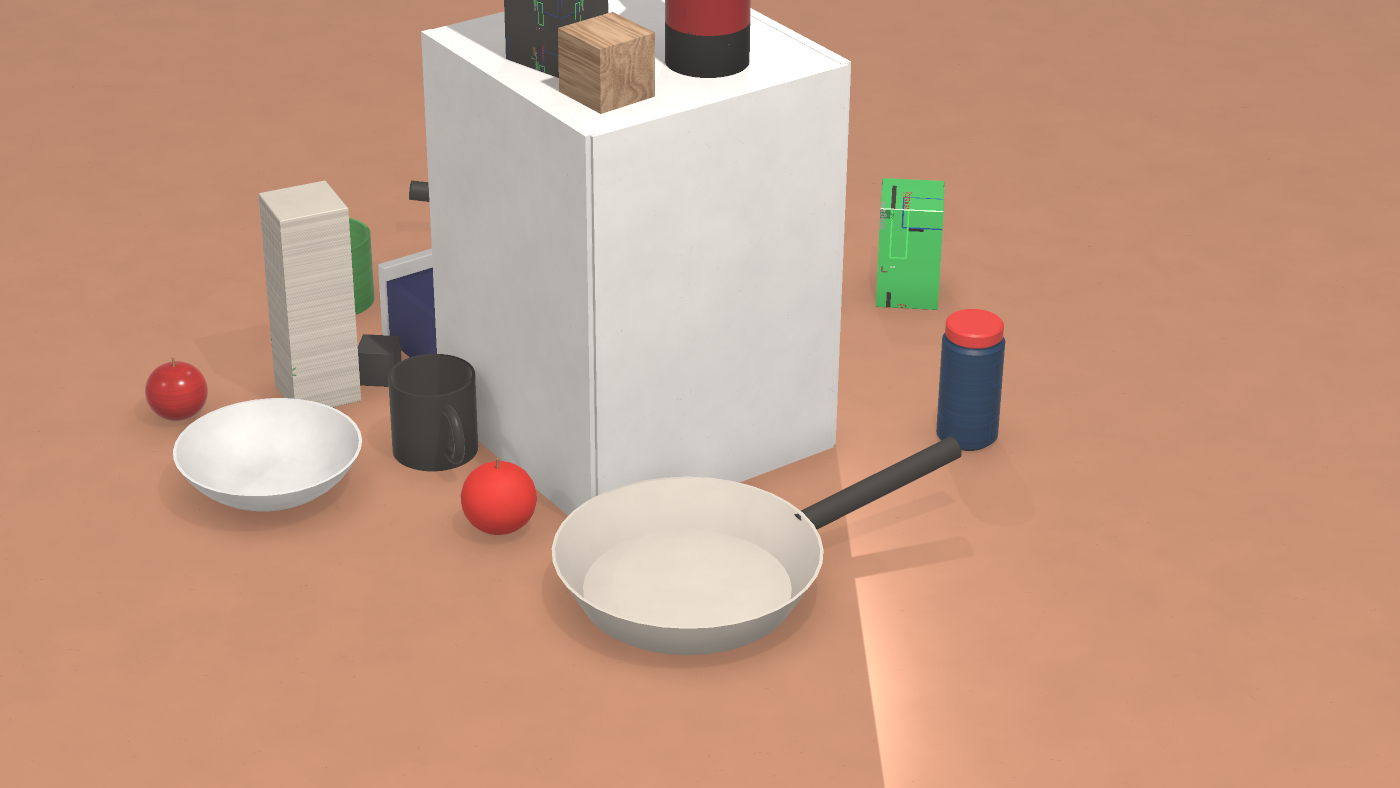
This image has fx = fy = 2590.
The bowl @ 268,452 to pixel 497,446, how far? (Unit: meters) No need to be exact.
0.2

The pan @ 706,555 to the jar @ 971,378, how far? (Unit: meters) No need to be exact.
0.3

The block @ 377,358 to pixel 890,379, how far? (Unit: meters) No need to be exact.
0.5

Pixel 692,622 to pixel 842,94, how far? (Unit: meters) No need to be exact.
0.5

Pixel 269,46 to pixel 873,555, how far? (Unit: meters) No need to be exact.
1.4

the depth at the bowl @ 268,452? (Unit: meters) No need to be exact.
2.5

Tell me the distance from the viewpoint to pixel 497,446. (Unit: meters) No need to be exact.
2.5

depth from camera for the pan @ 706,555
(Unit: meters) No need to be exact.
2.4

